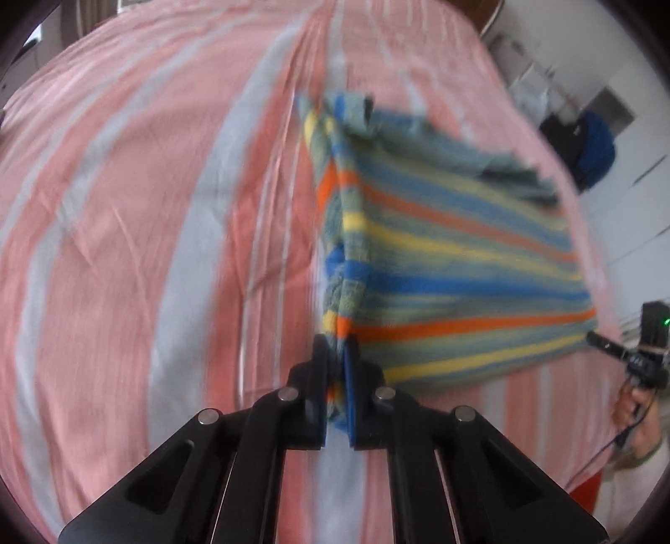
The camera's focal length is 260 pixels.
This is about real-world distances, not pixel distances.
I'm wondering how far the spot at (194, 409) is from the spot at (363, 179). -> 17.3 centimetres
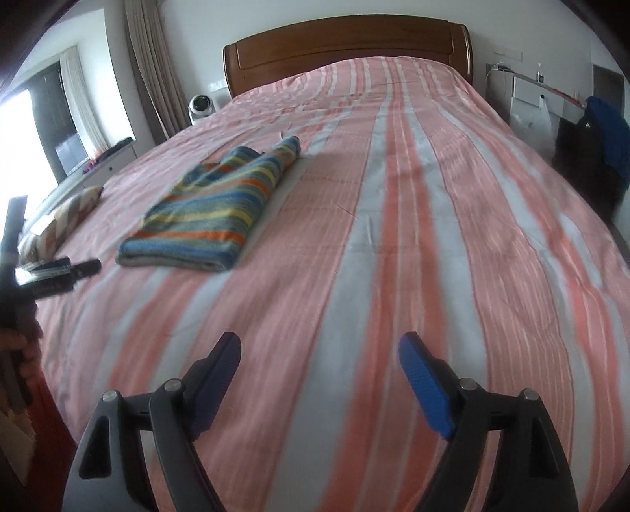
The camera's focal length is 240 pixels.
I'm wondering how far the spot at (199, 341) is from the spot at (345, 225). -> 14.5 centimetres
